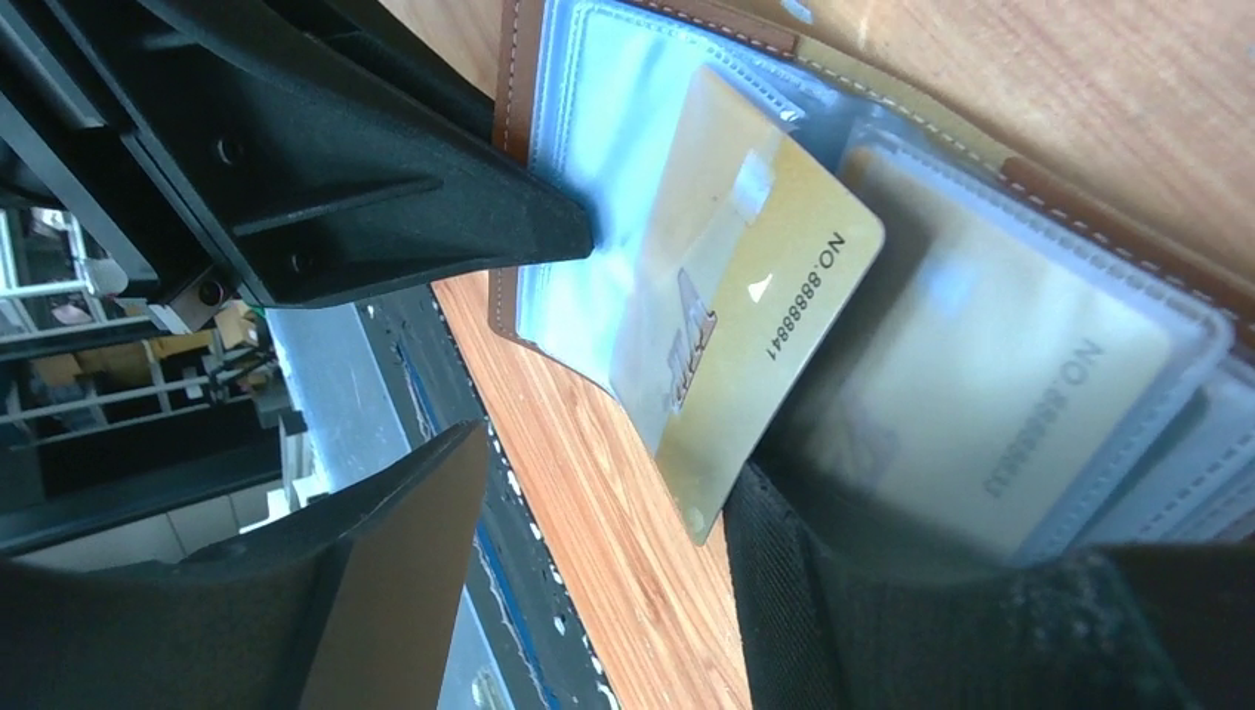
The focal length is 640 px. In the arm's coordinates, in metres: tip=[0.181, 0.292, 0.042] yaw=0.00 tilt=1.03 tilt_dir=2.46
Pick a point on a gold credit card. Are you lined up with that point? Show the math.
Gold credit card: pixel (764, 240)
Spot straight below the gripper: (628, 424)
Gap right in the image ≈ 0.044 m
Gap up in the image ≈ 0.049 m
Image right, in the arm's axes = (cos(yaw), sin(yaw)) = (cos(0.00), sin(0.00)) = (1.000, 0.000)
Image up, in the arm's axes = (-sin(yaw), cos(yaw)) = (0.000, 1.000)
Move = gap right × image right + gap up × image up = 0.044 × (1.000, 0.000) + 0.049 × (0.000, 1.000) = (0.044, 0.049) m
Target = tip + move = (0.181, 0.292) + (0.044, 0.049) = (0.225, 0.341) m
Distance to move = √(0.044² + 0.049²) = 0.066 m
Lined up (within 0.02 m)? 0.066 ≥ 0.02, so no
